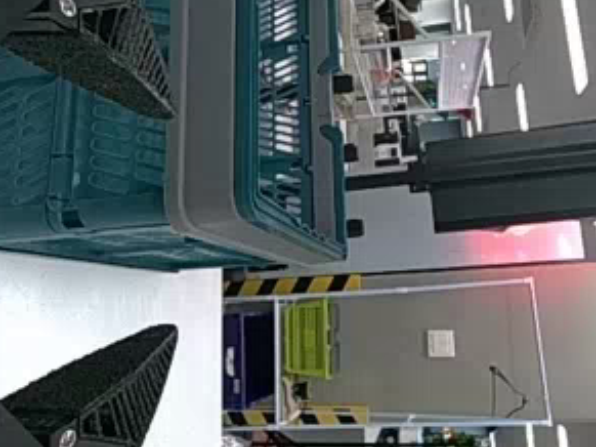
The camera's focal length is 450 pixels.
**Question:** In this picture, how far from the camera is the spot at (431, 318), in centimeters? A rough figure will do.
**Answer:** Depth: 213 centimeters.

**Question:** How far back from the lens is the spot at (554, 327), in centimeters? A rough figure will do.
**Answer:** That's 195 centimeters.

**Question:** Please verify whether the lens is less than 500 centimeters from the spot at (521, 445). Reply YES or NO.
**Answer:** YES

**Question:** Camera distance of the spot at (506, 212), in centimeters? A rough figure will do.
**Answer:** Estimated at 147 centimeters.

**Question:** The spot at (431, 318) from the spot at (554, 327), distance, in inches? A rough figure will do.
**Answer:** The distance is about 22 inches.

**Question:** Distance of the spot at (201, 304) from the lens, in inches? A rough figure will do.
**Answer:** Its depth is about 27 inches.

